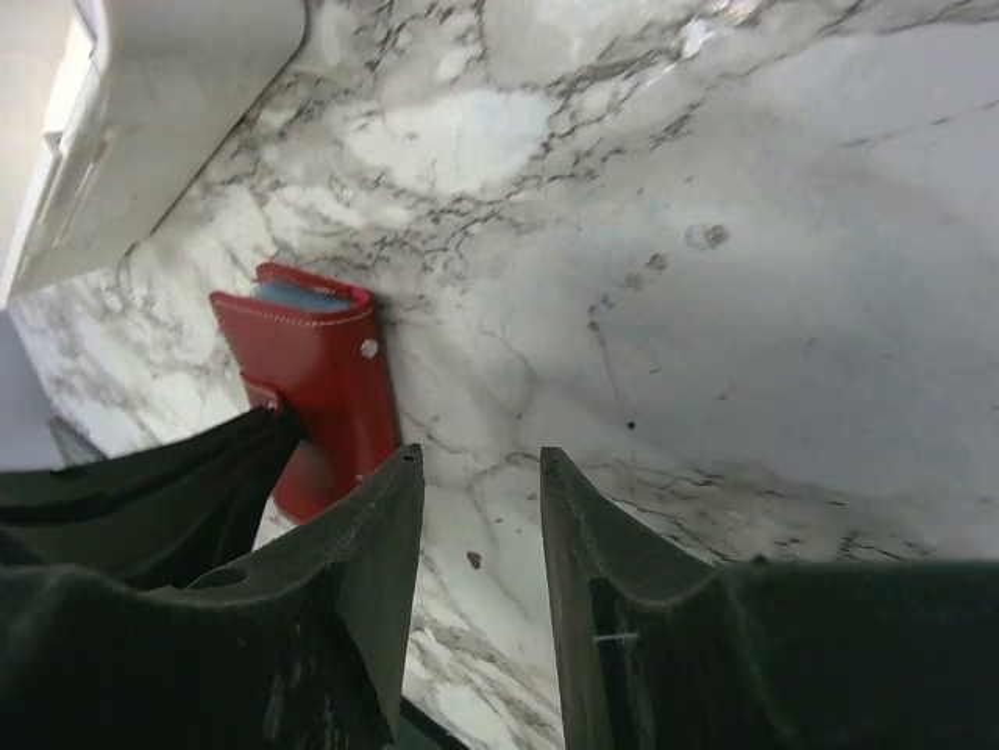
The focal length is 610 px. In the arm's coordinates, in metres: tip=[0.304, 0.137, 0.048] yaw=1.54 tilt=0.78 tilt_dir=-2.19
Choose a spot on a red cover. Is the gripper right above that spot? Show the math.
Red cover: pixel (317, 363)
Going straight down, the gripper lands at: (562, 405)
Error right in the image ≈ -0.082 m
Error up in the image ≈ -0.002 m
Image right, in the arm's axes = (cos(yaw), sin(yaw)) = (cos(1.54), sin(1.54)) = (0.031, 1.000)
Image up, in the arm's axes = (-sin(yaw), cos(yaw)) = (-1.000, 0.031)
Move = error right × image right + error up × image up = -0.082 × (0.031, 1.000) + (-0.002) × (-1.000, 0.031) = (-0.001, -0.082) m
Goal = tip + move = (0.304, 0.137) + (-0.001, -0.082) = (0.303, 0.055) m
Length of the move = √((-0.001)² + (-0.082)²) = 0.082 m
Lined up (within 0.02 m)? 0.082 ≥ 0.02, so no
